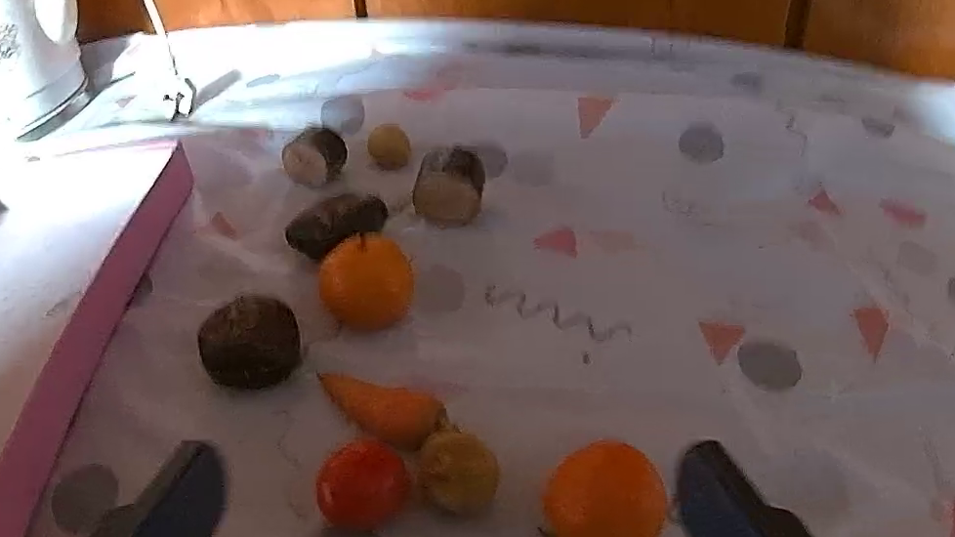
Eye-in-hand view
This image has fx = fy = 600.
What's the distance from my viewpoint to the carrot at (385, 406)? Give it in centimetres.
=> 20.9 centimetres
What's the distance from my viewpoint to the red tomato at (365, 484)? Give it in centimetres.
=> 17.6 centimetres
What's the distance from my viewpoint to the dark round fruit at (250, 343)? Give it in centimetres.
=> 22.3 centimetres
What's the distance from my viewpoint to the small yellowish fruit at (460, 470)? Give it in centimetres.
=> 18.1 centimetres
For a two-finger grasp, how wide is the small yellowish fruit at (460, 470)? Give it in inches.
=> 1.2 inches
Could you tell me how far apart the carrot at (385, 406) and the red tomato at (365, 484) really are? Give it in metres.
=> 0.038 metres
